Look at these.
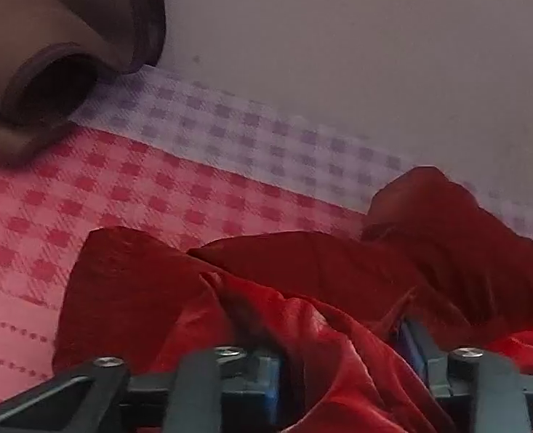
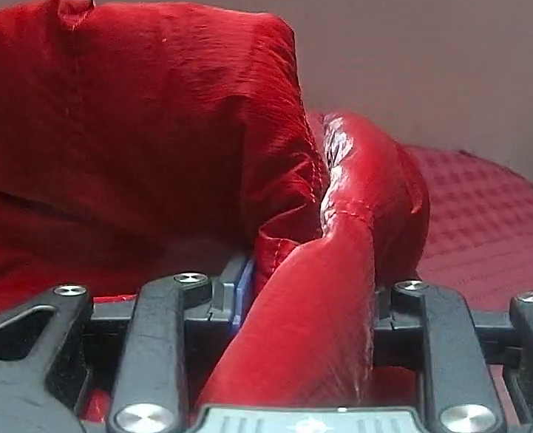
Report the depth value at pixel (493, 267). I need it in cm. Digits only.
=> 53.8
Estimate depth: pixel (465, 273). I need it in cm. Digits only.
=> 52.5
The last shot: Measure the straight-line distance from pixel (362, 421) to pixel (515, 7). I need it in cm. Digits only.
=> 62.2
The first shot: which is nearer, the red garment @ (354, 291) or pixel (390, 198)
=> red garment @ (354, 291)
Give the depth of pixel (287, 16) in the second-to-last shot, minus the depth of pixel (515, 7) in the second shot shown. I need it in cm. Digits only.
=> -11.1
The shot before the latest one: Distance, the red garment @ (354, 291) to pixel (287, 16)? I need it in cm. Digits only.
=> 27.8
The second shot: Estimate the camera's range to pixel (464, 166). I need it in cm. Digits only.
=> 65.5
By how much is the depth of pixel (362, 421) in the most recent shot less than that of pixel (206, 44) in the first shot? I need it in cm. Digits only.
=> 40.1
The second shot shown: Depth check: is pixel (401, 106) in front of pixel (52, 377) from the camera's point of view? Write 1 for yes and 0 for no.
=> 0
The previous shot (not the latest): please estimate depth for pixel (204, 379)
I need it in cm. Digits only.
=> 9.4
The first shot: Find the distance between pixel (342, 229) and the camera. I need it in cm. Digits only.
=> 39.3
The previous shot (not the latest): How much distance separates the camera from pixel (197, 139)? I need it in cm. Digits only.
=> 42.1
